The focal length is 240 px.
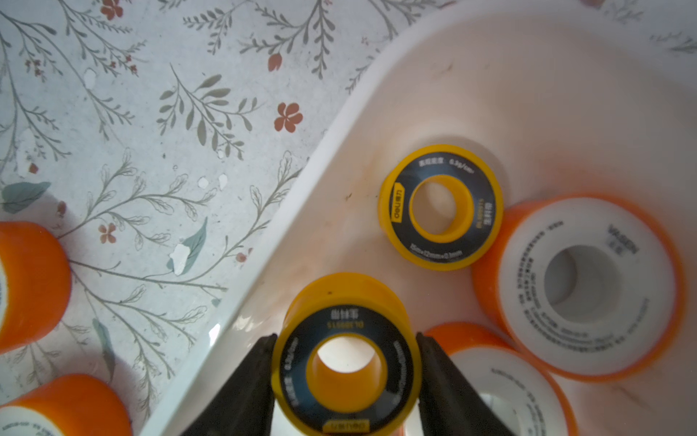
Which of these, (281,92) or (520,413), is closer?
(520,413)

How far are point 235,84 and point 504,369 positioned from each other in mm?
192

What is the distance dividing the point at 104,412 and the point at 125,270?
7.1cm

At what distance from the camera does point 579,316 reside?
0.107 meters

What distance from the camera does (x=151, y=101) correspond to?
0.147m

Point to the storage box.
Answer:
(529,75)

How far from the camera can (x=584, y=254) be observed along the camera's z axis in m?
0.112

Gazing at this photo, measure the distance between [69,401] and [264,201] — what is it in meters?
0.139

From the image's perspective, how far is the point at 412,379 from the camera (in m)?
0.081

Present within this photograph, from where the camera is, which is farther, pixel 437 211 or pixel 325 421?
pixel 437 211

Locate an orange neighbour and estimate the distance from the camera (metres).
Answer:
[501,376], 0.104 metres

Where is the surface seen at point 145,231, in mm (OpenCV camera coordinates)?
(-119, 10, 144)

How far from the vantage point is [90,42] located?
0.150 metres

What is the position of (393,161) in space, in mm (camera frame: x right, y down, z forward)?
(26, -26, 132)

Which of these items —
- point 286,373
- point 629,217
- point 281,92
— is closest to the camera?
point 286,373

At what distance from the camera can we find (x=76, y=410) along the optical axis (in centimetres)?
12.6

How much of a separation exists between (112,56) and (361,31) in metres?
0.153

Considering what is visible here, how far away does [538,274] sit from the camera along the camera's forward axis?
10.4 centimetres

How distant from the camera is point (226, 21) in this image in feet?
0.478
